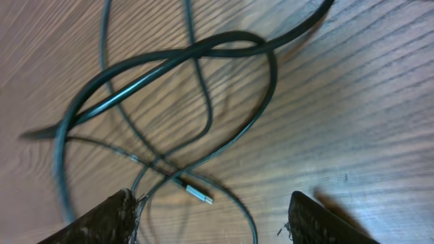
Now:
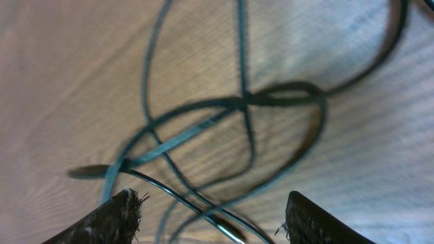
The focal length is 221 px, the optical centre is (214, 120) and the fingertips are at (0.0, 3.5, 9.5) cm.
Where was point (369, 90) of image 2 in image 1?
[316, 46]
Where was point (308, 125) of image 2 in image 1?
[263, 83]
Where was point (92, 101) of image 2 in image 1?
[48, 73]
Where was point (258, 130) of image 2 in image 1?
[216, 92]
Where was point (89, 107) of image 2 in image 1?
[45, 79]
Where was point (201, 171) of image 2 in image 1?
[165, 137]
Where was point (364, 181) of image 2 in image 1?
[312, 133]
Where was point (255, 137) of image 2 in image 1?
[213, 100]
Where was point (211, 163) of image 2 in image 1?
[175, 129]
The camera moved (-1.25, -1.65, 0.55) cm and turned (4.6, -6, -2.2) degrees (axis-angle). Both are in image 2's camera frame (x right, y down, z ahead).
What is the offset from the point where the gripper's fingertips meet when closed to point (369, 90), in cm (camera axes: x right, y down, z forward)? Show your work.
Same point in image 1: (316, 46)
Lens distortion: small
Without the rotation = (316, 46) rotated by (-4.6, 6, 2.2) degrees = (345, 66)
Disparity in x = 345 - 369 = -24 px
Pixels from centre = 345 - 214 = 131 px
Depth = (focal length * move right - pixels from centre * move ahead) / disparity = (221 * (-1.25) - 131 * 0.55) / (-24) = (-276.25 - 72.05) / (-24) = -348.3 / (-24) = 14.5 cm
Right of the camera = (x - centre x) * depth / focal length = (369 - 214) * 14.5 / 221 = 10.2 cm
Down from the camera = (y - centre y) * depth / focal length = (90 - 120) * 14.5 / 221 = -2.0 cm
Offset = (right, down, depth) - fingertips = (10.2, -2.0, 14.5) - (0.0, 3.5, 9.5) = (10.2, -5.5, 5.0) cm
Between the fingers? no
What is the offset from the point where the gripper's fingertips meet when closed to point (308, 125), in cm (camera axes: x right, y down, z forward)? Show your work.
Same point in image 1: (263, 83)
Lens distortion: small
Without the rotation = (263, 83) rotated by (-4.6, 6, 2.2) degrees = (288, 103)
Disparity in y = 103 - 125 = -22 px
Pixels from centre = 103 - 120 = -17 px
Depth = (focal length * move down - pixels from centre * move ahead) / disparity = (221 * (-1.65) - (-17) * 0.55) / (-22) = (-364.65 - (-9.35)) / (-22) = -355.3 / (-22) = 16.2 cm
Right of the camera = (x - centre x) * depth / focal length = (308 - 214) * 16.2 / 221 = 6.9 cm
Down from the camera = (y - centre y) * depth / focal length = (125 - 120) * 16.2 / 221 = 0.4 cm
Offset = (right, down, depth) - fingertips = (6.9, 0.4, 16.2) - (0.0, 3.5, 9.5) = (6.9, -3.1, 6.7) cm
Between the fingers? no
